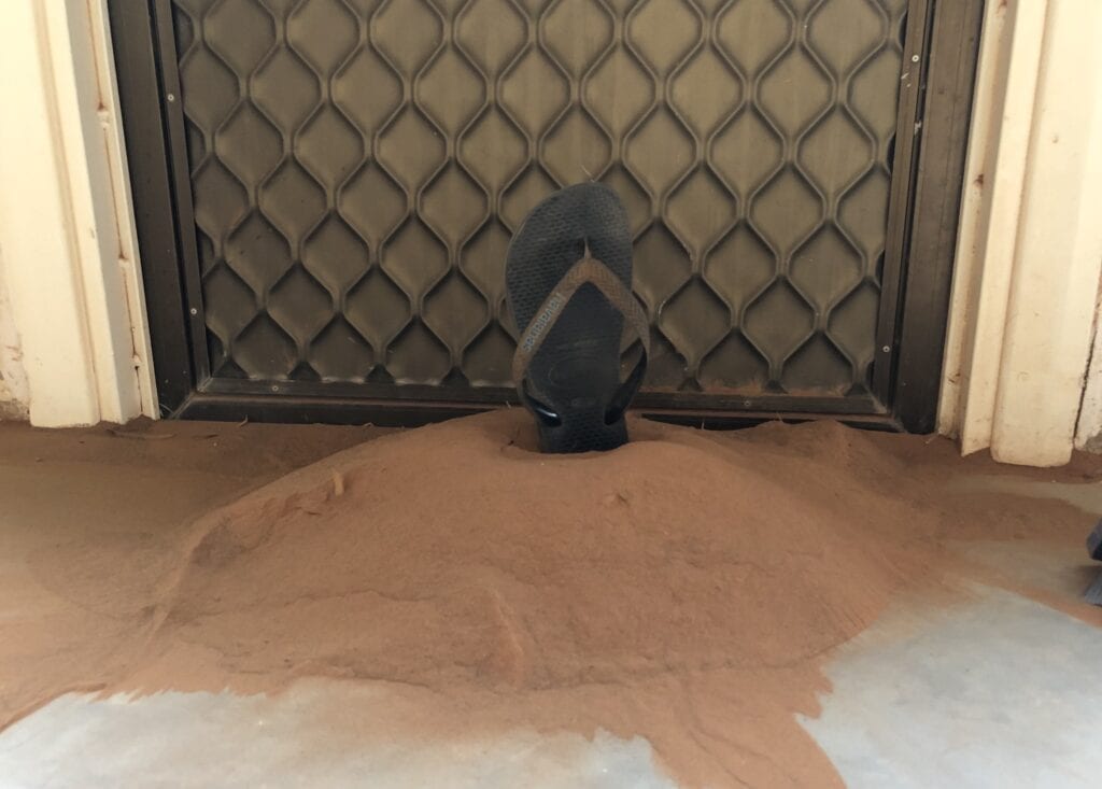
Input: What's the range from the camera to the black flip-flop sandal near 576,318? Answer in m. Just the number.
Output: 0.917
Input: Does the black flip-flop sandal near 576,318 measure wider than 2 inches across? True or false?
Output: true
